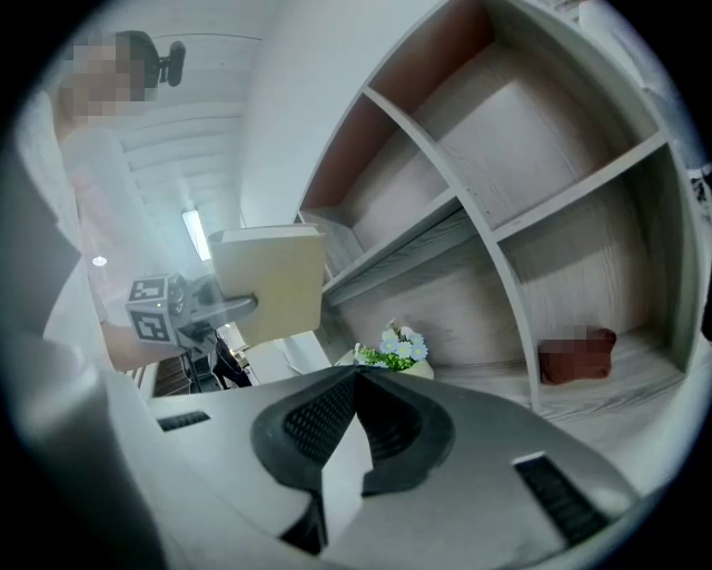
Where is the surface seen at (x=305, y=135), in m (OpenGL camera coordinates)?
(-0.190, 0.546, -0.492)

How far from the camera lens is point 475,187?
230mm

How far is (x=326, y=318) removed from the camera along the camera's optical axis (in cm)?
67.5

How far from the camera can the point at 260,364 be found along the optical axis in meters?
1.279

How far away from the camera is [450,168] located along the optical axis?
156 millimetres

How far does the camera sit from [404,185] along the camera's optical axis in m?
0.323

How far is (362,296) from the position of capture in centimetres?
54.5

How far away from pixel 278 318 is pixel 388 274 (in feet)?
0.915

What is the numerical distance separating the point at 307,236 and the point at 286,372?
1.583 metres

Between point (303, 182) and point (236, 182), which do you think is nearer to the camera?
point (303, 182)

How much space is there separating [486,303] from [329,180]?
17.02 inches

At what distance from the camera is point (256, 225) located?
126.4cm

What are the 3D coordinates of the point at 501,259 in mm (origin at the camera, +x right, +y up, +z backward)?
(155, 24, -147)

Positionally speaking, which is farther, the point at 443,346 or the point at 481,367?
the point at 443,346

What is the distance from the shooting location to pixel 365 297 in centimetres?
53.7

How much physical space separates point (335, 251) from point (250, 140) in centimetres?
126.0

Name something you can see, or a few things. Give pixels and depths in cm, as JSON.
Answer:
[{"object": "cream book", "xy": [273, 277], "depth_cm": 23.1}]

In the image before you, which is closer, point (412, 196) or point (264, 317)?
point (264, 317)
